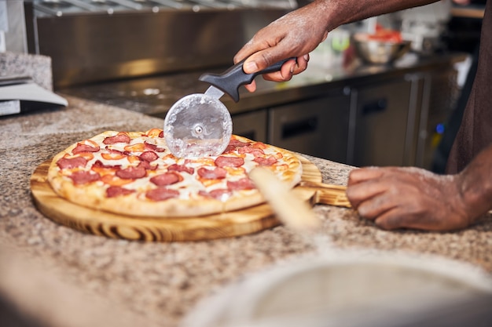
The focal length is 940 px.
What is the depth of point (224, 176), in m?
1.209
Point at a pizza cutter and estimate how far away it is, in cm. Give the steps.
Pixel: (207, 114)
Edges: (172, 152), (288, 58)
Size in the image = √((288 − 172)² + (152 − 58)²) = 149 px
Actual size ≈ 20.7 cm
Distance from the camera = focal length × actual size / size in the image = 940 × 20.7 / 149 = 130.6 cm
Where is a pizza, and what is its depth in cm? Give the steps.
Pixel: (163, 176)
Edges: (48, 176), (300, 176)
Size in the image = 300 − 48 = 252 px
Actual size ≈ 32.5 cm
Distance from the camera = focal length × actual size / size in the image = 940 × 32.5 / 252 = 121.2 cm
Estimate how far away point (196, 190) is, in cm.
116.1
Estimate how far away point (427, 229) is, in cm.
111.5
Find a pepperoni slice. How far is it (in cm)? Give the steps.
Pixel: (161, 194)
Edges: (145, 194), (178, 193)
Size in the image = √((178 − 145)² + (194 − 193)²) = 33 px
Actual size ≈ 4.0 cm
Distance from the camera = focal length × actual size / size in the image = 940 × 4.0 / 33 = 113.9 cm
